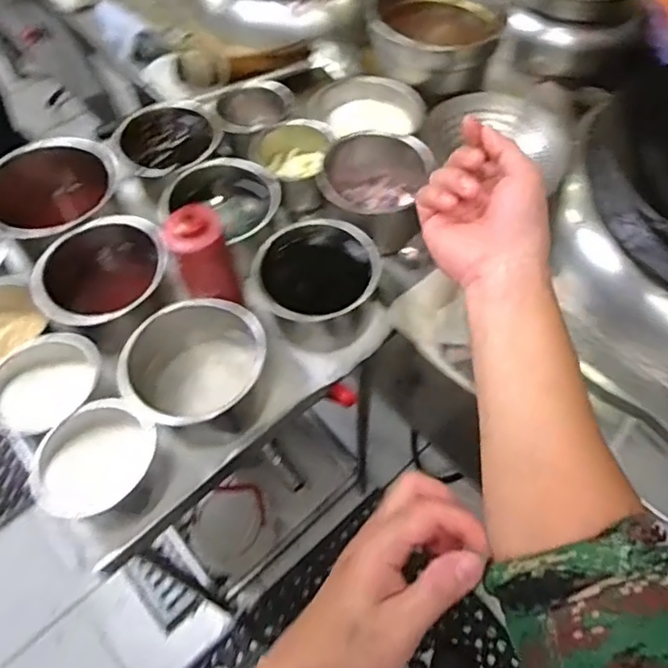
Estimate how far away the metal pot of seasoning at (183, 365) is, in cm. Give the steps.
Opposite edges: (117, 365), (265, 365)
Real size ≈ 17.5 cm
Apparent size = 265 − 117 = 148 px
Focal length ≈ 590 px
Depth = focal length × real size / apparent size = 590 × 17.5 / 148 = 69.8 cm
